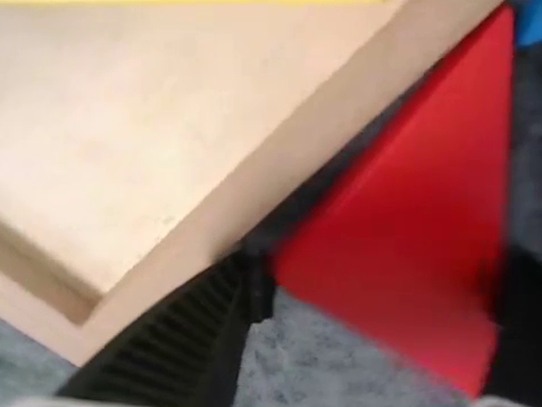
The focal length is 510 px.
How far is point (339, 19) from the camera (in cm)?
10.2
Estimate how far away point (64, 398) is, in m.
0.075
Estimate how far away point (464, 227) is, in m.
0.109
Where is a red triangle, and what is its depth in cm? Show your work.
Pixel: (418, 235)
Edges: (367, 335), (510, 84)
Apparent span = √((510 − 367)² + (335 − 84)²) = 289 px
Physical span ≈ 6.4 cm
Distance from the camera = focal length × physical span / apparent span = 510 × 6.4 / 289 = 11.3 cm
